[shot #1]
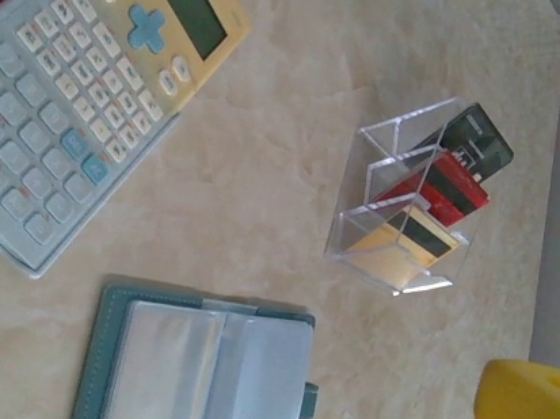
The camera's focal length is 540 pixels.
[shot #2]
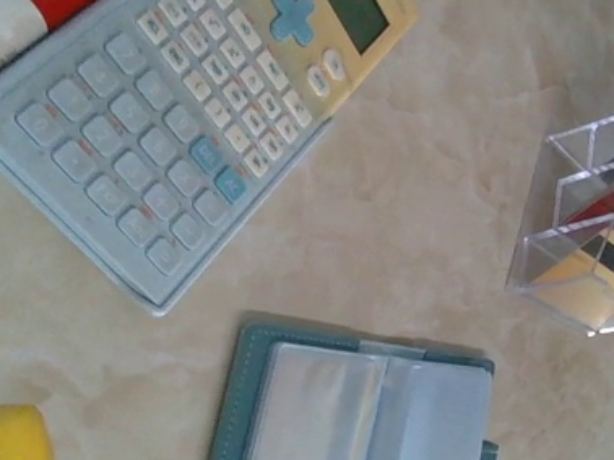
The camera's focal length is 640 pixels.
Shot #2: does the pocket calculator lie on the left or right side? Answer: left
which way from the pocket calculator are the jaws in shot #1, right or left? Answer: right
